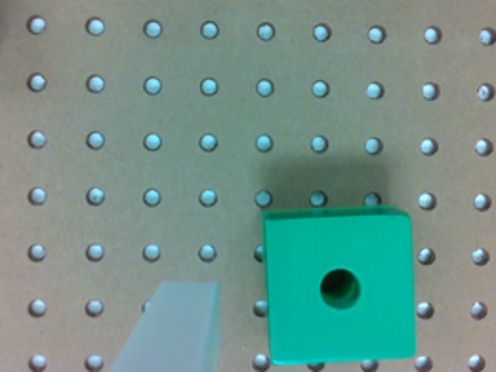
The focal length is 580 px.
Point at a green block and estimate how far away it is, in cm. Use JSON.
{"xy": [340, 264], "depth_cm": 23.8}
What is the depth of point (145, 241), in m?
0.27
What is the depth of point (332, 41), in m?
0.27
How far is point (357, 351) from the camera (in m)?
0.24
